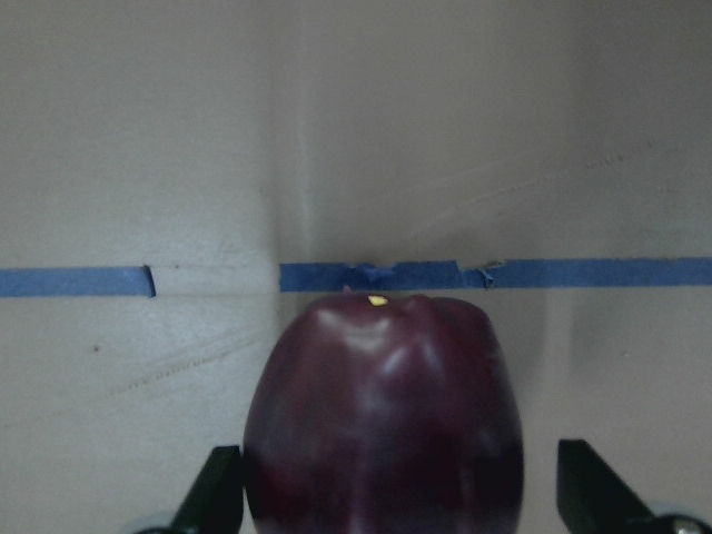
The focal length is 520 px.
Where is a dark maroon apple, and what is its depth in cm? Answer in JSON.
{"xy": [384, 431], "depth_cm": 13.9}
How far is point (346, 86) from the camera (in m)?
0.158
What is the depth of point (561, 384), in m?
0.185
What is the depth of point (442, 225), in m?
0.170
